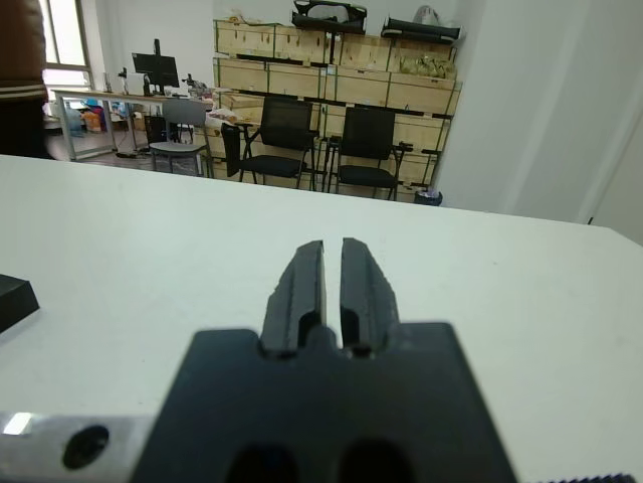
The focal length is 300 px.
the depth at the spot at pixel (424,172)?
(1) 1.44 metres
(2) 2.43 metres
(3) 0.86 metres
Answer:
2
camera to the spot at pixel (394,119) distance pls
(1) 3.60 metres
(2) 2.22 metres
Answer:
2
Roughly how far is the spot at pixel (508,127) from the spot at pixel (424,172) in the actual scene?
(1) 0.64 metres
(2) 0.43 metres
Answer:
1
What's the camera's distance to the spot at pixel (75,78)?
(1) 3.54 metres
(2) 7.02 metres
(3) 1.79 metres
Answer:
1
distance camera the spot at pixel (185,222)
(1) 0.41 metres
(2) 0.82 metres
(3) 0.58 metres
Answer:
1
